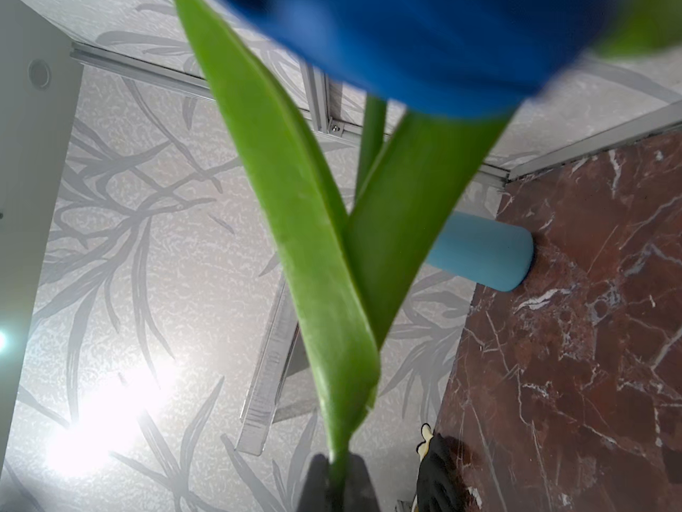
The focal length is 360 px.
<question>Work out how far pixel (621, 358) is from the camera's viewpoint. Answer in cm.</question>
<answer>34.5 cm</answer>
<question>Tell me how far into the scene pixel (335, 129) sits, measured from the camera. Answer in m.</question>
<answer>0.762 m</answer>
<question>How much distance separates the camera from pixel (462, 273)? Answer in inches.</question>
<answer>22.4 in</answer>
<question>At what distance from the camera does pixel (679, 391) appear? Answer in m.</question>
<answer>0.285 m</answer>
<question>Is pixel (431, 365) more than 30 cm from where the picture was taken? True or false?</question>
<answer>true</answer>
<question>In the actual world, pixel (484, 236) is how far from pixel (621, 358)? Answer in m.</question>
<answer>0.235 m</answer>
